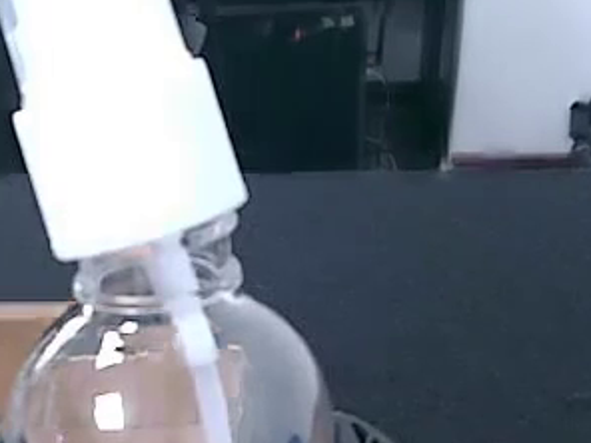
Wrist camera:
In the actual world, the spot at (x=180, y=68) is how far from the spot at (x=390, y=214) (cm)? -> 32.4 cm
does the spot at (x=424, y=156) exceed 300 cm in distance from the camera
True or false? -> false
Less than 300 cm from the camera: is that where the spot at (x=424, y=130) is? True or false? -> true
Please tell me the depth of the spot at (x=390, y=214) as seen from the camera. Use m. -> 0.426 m
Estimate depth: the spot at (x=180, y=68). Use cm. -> 10.8 cm
